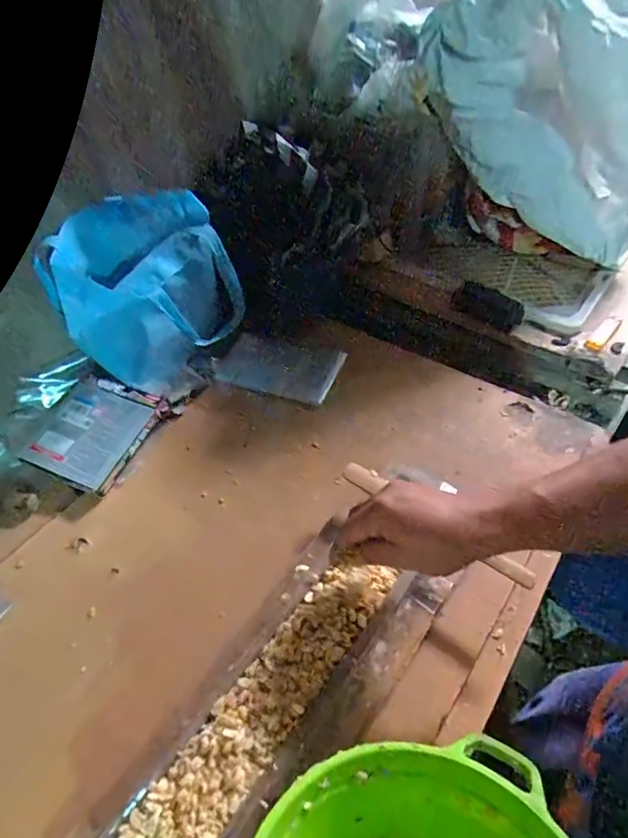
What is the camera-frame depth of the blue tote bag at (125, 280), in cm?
70.2
